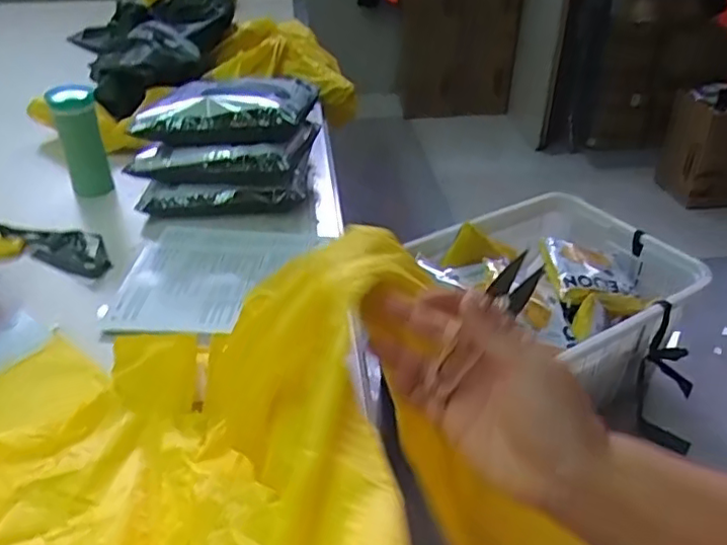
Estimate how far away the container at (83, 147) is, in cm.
109.4
